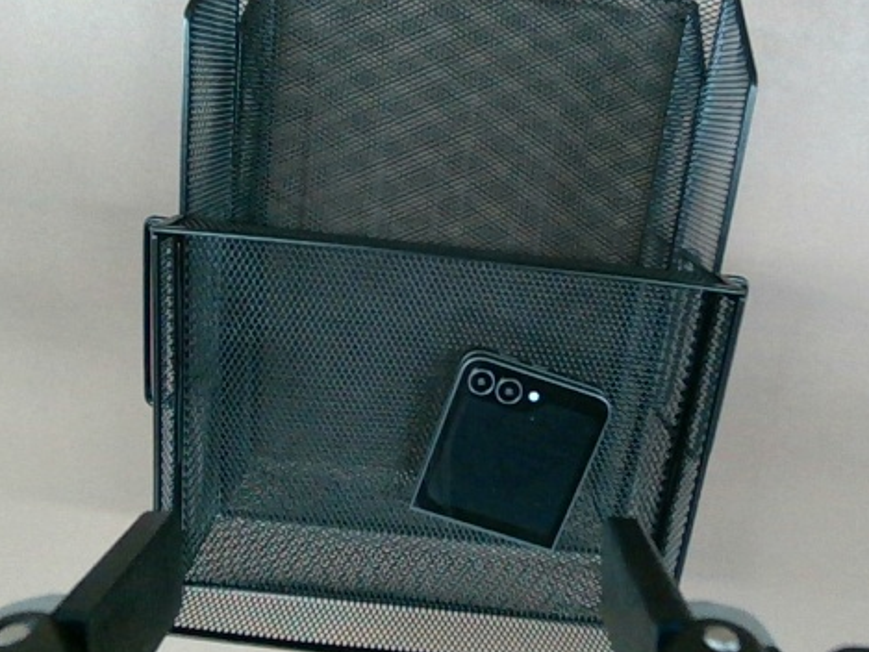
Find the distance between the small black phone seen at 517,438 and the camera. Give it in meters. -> Estimated at 0.327m.
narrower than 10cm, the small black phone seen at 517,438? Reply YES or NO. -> YES
